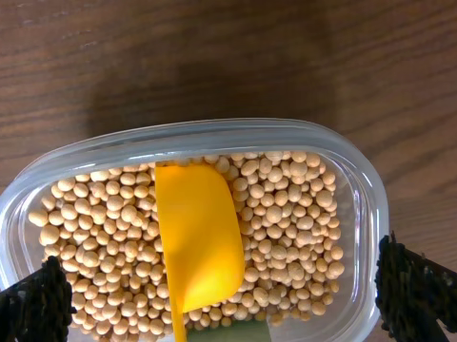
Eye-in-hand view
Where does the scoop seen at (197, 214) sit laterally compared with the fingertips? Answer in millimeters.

Left by 6 millimetres.

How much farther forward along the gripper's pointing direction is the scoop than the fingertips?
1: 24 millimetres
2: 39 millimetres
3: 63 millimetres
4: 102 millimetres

2

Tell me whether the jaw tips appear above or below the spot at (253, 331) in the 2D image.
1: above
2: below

1

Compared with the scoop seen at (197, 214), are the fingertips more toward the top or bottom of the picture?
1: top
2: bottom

2

